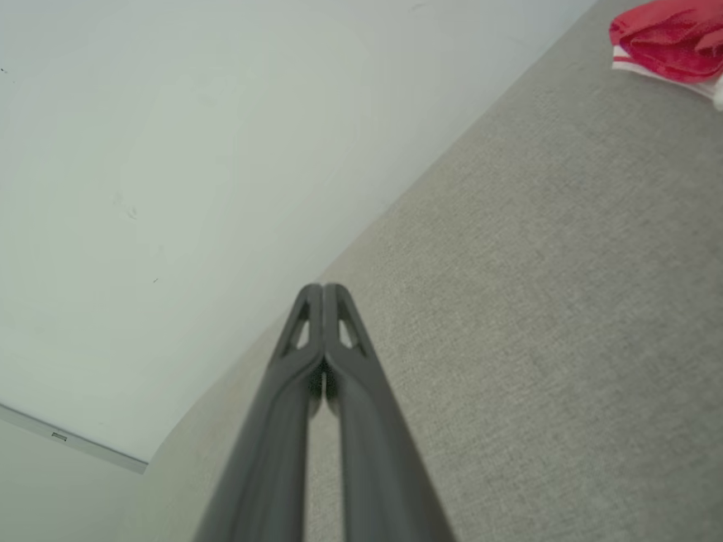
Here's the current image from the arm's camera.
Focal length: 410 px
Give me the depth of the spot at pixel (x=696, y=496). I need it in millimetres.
138 mm or so.
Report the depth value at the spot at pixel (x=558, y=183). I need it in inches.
About 10.3 in from the camera.
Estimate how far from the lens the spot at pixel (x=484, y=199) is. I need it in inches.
The camera is 12.3 in from the spot at pixel (x=484, y=199).
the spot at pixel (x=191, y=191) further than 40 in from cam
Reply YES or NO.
NO
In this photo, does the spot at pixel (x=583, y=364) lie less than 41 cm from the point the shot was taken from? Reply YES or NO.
YES
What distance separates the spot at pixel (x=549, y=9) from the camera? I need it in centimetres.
It's about 51.1 cm away.
